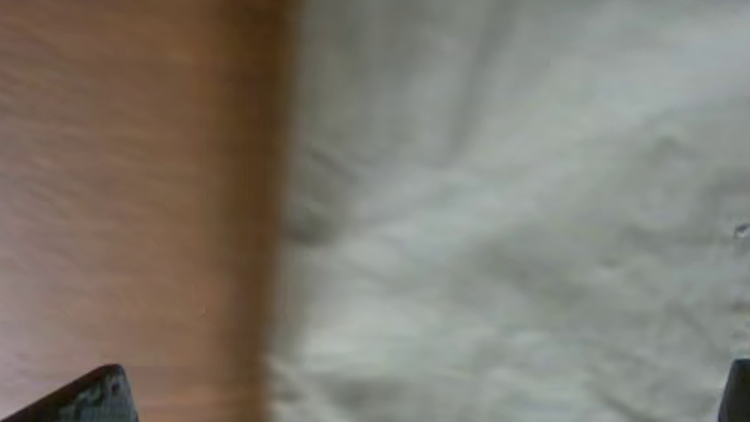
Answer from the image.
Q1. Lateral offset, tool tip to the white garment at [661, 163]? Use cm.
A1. right 7.9 cm

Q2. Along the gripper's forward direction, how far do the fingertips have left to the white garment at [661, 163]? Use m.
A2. 0.119 m

